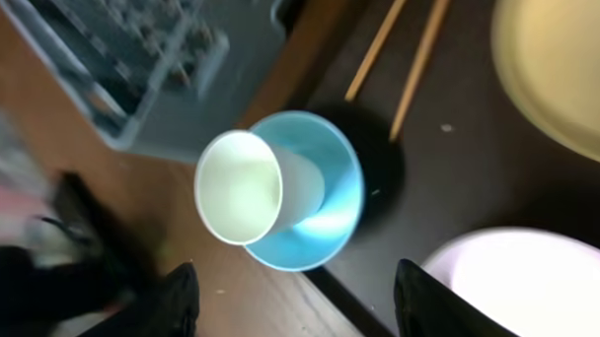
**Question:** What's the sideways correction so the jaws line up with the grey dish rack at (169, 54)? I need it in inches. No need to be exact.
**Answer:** For the grey dish rack at (169, 54): 4 inches to the left.

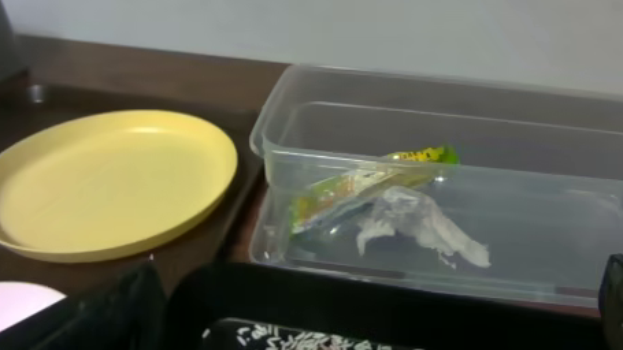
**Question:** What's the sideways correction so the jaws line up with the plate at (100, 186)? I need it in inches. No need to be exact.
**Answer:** For the plate at (100, 186): 9 inches to the left.

